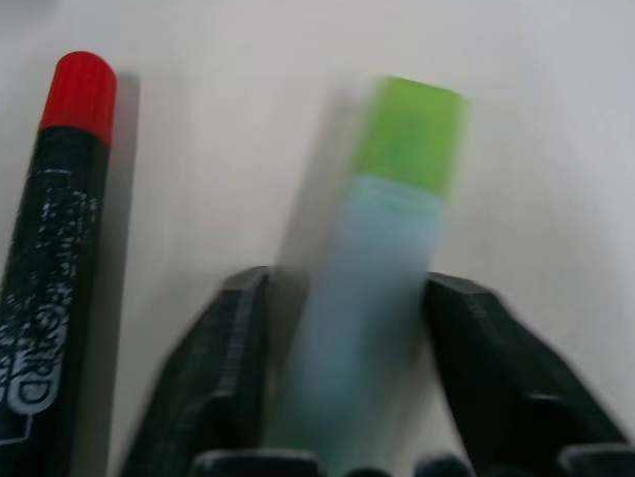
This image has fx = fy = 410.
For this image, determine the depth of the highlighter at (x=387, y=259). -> 91 mm
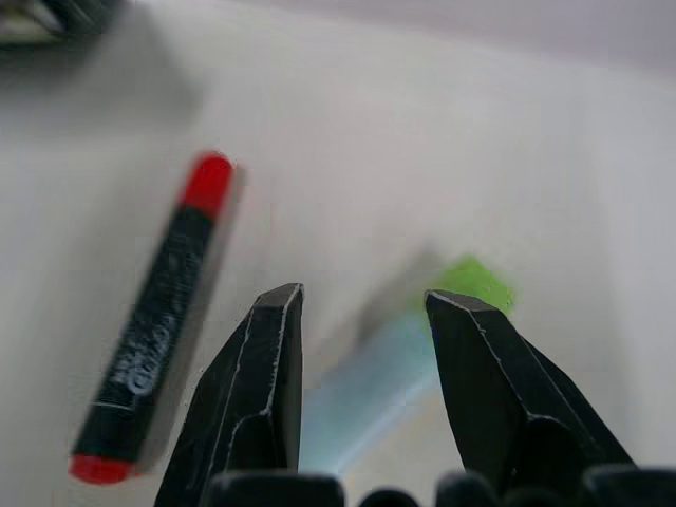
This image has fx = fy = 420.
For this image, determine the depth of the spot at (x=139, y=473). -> 130 mm
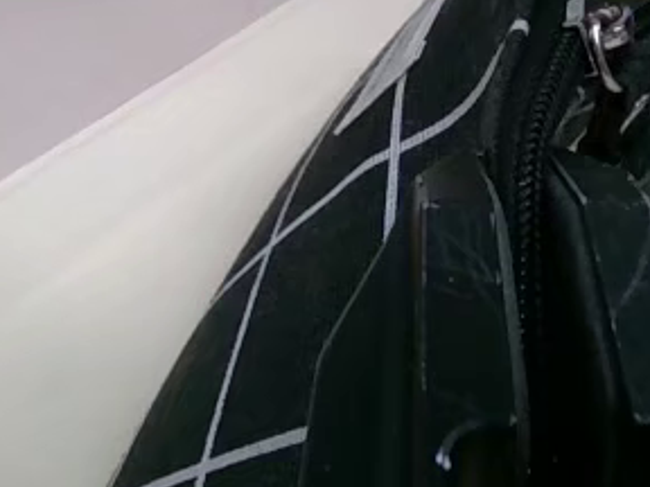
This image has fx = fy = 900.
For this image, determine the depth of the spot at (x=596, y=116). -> 107 mm
